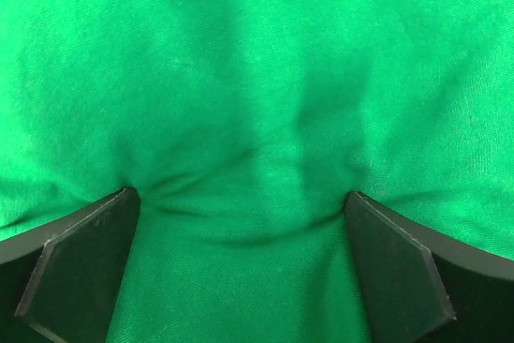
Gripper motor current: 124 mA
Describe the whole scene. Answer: Bright green cloth fills almost the entire view. Two dark gripper fingers come in from the lower left and lower right, and their tips touch the cloth, which is wrinkled around them.
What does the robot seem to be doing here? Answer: It seems to be handling a piece of fabric, with both gripper fingers pressed against it.
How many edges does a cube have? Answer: 12 edges
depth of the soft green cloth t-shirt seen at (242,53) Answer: 12.7cm or so.
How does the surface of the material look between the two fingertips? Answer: It has soft creases and folds running across it.
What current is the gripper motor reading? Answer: 124 mA
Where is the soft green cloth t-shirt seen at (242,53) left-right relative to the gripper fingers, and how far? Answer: Maybe 0.2cm to the right.
